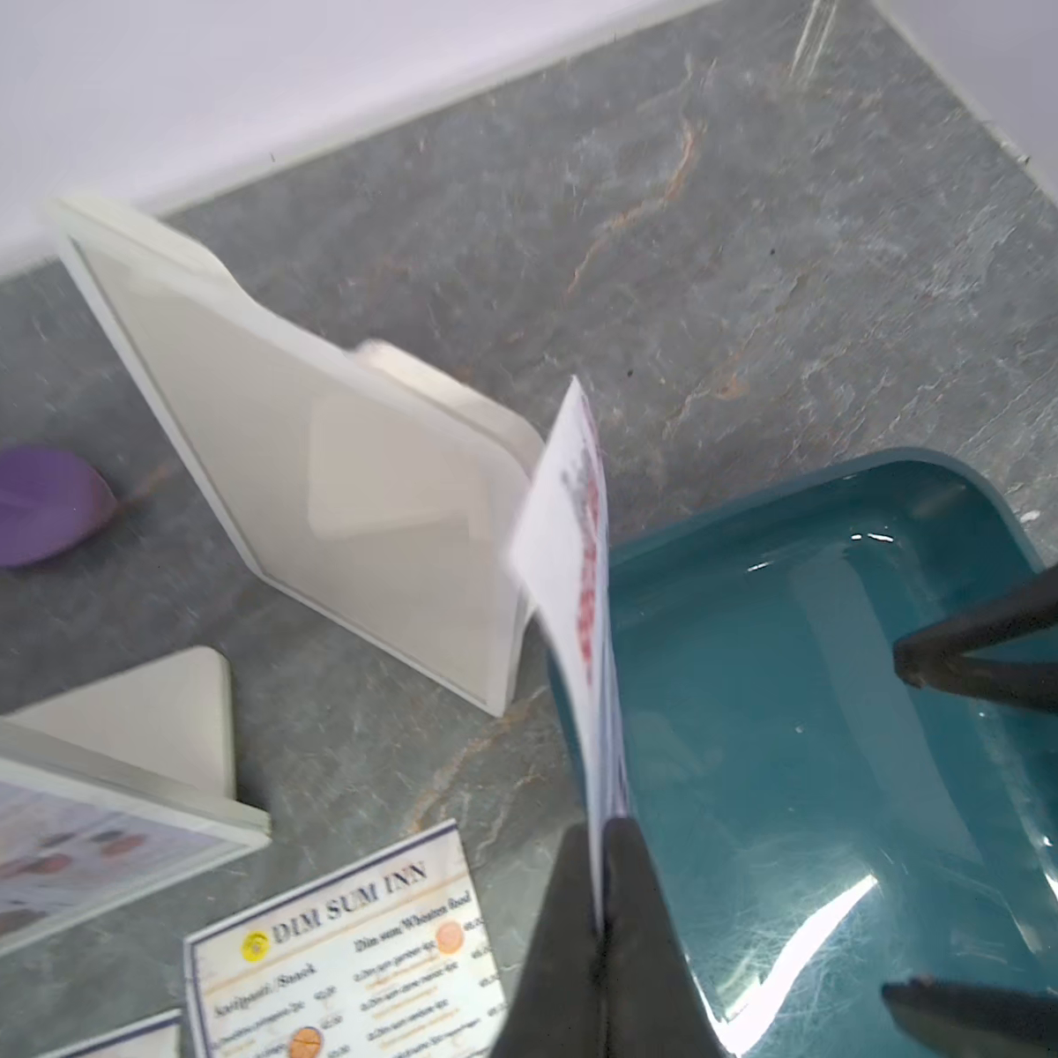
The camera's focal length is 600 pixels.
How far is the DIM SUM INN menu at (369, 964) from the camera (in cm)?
28.3
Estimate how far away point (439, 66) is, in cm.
47.7
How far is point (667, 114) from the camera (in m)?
0.479
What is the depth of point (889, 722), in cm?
33.7
